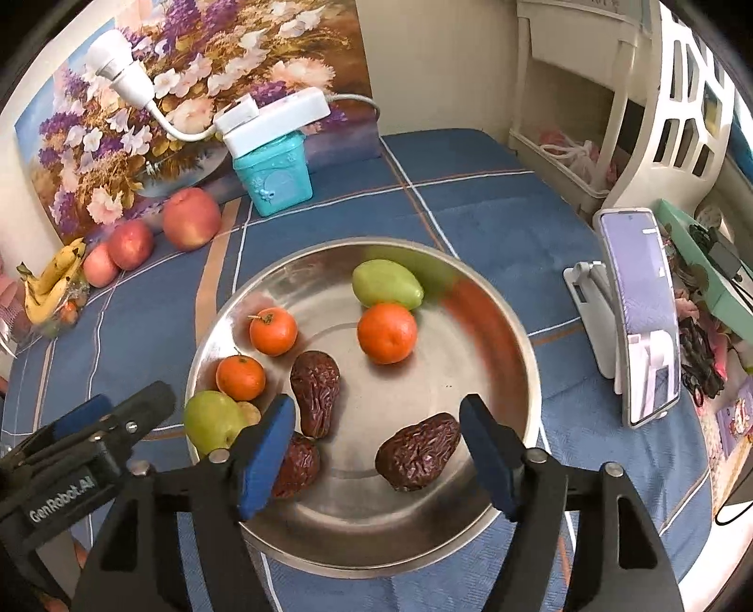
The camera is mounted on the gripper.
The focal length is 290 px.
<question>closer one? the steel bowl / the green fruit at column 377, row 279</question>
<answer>The steel bowl.</answer>
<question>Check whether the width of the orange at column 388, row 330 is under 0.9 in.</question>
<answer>No.</answer>
